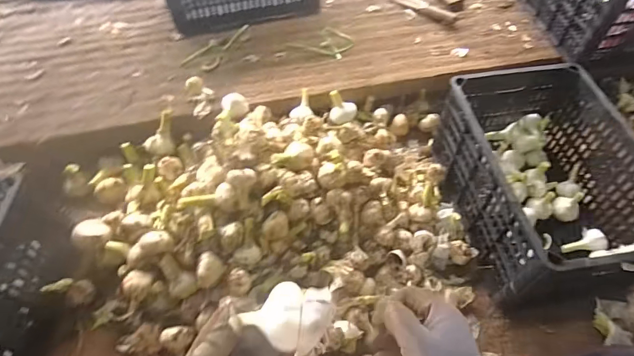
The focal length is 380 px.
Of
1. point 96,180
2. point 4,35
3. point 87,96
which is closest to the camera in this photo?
point 96,180

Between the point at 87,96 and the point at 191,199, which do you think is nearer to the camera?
the point at 191,199

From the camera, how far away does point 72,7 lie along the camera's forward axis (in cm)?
135.3

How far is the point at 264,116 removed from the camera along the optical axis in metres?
0.95

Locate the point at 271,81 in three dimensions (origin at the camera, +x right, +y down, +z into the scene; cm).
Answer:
(-11.8, -25.4, 101.2)

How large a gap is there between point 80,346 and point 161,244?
10.29 inches

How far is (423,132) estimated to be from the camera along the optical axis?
1005 millimetres

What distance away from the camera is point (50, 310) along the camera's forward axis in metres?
0.77

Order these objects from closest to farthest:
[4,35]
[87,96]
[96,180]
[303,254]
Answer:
[303,254]
[96,180]
[87,96]
[4,35]

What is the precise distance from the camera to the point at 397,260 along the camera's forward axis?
76.3 centimetres

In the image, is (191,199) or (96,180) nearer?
(191,199)

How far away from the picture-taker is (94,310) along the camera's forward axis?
0.81m

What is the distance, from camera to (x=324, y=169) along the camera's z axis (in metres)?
0.77

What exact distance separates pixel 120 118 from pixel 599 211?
1147 mm

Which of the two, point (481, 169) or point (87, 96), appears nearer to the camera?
point (481, 169)

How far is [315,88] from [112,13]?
820mm

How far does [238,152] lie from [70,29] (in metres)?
0.92

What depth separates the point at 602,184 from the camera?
76.9cm

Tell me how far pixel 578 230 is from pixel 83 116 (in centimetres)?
122.0

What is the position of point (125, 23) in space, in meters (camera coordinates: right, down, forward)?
(-0.615, -0.501, 1.275)

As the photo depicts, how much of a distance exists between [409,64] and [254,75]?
0.42 metres

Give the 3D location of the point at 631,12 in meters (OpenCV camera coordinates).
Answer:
(0.748, -0.394, 0.854)

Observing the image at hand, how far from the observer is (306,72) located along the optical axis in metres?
1.04
